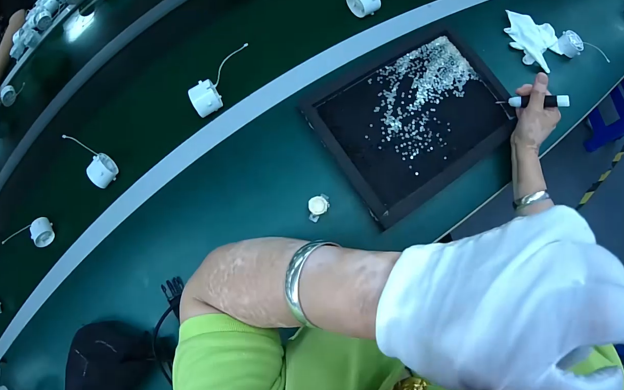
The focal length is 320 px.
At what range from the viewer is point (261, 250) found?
0.225m

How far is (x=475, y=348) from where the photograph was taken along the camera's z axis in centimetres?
9.0

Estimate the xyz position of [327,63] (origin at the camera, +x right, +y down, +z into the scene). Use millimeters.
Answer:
(21, -206, 460)

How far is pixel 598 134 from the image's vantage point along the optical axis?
1156mm

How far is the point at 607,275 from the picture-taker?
0.241 feet

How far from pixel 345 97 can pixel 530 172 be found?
292 mm

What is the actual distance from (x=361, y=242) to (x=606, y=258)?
1.163 ft

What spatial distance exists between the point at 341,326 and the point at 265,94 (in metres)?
0.381

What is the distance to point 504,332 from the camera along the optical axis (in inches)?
3.30

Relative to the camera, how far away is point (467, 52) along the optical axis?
44.3 centimetres

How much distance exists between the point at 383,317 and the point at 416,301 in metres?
0.021

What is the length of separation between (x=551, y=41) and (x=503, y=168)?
1.144 feet

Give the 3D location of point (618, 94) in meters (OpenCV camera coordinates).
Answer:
(1.786, -0.662, 1.108)

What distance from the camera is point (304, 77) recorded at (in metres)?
0.455

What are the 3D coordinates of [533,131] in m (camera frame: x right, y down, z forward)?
(0.308, -0.097, 0.357)

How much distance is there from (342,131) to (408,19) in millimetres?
261

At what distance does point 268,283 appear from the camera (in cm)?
20.8

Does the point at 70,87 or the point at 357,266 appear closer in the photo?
the point at 357,266

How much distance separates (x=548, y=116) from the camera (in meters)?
0.343
